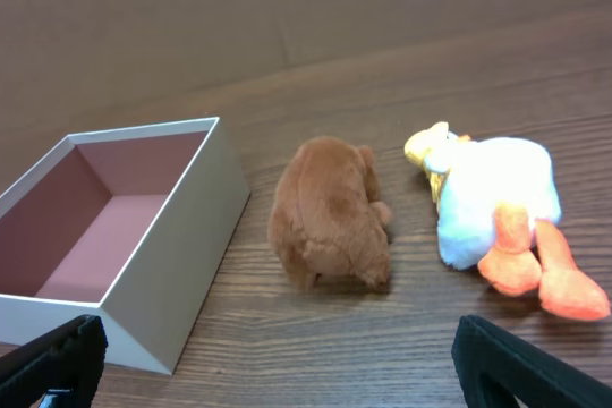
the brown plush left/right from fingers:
1.3 in to the right
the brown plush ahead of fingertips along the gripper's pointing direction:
5.5 in
